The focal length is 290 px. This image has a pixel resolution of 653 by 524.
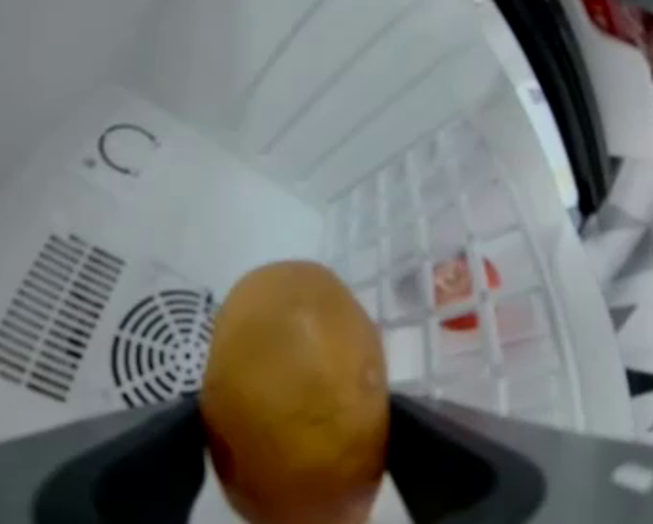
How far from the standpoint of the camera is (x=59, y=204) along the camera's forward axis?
123mm

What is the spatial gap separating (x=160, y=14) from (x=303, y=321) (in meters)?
0.216

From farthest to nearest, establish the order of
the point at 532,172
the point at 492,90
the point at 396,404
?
the point at 532,172 → the point at 492,90 → the point at 396,404

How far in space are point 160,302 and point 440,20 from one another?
24.0cm

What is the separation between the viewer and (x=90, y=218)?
0.442ft

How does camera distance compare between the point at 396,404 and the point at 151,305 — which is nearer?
the point at 396,404

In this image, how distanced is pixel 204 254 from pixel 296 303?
12.9cm

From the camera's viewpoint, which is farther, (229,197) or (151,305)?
(229,197)

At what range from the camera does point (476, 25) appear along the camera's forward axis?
141 mm

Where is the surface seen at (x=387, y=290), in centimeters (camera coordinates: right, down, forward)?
(3.8, 1.8, 17.6)

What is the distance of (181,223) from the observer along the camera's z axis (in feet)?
0.581

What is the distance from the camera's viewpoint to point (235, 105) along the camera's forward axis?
0.195m

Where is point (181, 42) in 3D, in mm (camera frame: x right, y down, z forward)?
(-96, -152, 153)

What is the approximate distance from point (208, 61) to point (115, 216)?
0.411ft

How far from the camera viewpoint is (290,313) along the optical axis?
2.94 inches

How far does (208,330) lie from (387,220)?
0.144 meters

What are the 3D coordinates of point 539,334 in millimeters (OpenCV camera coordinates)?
(201, 68, 238)

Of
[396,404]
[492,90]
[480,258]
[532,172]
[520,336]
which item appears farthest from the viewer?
[520,336]

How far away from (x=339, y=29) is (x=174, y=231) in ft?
0.552

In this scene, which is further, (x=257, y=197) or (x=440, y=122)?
(x=257, y=197)

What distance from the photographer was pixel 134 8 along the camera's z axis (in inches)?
4.62

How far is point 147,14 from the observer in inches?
5.14

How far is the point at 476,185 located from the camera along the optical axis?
15.9 centimetres
